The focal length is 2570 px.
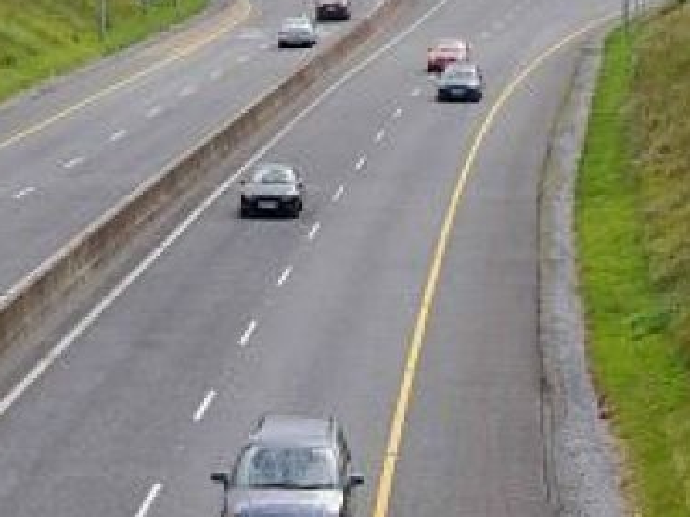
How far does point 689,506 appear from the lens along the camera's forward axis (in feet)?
119

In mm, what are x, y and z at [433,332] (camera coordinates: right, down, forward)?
(1767, 1488, 51668)

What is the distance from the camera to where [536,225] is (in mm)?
66144

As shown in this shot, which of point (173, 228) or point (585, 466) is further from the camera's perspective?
point (173, 228)

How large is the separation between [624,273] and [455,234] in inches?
318

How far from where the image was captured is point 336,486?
3443 centimetres

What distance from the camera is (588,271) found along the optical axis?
5842 cm

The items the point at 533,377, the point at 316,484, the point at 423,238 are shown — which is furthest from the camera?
the point at 423,238

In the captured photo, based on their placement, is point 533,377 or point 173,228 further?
point 173,228

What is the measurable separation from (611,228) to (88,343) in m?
18.4

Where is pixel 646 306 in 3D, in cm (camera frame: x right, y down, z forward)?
(617, 99, 5271)

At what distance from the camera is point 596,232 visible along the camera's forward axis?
2516 inches

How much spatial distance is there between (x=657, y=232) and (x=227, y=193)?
15.7 metres

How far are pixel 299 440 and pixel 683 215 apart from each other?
89.8 feet

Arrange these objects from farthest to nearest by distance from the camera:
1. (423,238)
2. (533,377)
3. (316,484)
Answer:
(423,238), (533,377), (316,484)

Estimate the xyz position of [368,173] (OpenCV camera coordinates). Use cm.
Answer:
(69, -253, 7641)

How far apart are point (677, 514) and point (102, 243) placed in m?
25.6

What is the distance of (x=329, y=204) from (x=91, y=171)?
961 centimetres

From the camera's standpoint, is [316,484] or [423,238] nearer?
[316,484]

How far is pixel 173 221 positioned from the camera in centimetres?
6672

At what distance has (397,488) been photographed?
1528 inches

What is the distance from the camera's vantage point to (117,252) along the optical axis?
61.0 metres

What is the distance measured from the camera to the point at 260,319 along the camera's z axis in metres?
52.6
